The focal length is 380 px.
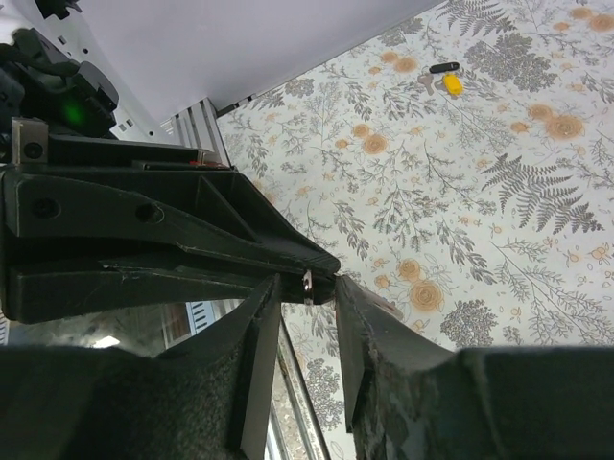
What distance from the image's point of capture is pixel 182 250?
0.15 m

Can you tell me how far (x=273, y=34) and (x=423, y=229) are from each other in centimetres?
49.7

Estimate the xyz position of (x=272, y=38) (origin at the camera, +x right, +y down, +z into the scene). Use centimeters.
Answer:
(-7.4, -38.7, 73.7)

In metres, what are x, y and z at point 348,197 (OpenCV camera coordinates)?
(0.058, -0.055, 0.569)

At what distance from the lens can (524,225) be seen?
47.2cm

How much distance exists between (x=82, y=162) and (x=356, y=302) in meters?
0.13

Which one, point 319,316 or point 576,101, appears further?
point 576,101

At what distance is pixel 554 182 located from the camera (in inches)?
19.15

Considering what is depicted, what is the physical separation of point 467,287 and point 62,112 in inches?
17.23

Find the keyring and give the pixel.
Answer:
[307, 285]

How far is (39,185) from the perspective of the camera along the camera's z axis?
0.12 m

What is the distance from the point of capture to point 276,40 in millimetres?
741

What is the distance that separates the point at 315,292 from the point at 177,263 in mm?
58

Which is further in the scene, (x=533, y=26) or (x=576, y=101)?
(x=533, y=26)

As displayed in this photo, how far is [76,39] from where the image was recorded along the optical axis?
15.95 inches

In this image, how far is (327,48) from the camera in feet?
2.51

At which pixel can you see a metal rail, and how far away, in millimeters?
(197,124), 758 millimeters

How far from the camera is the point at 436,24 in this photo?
2.269ft

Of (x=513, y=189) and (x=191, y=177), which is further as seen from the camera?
(x=513, y=189)
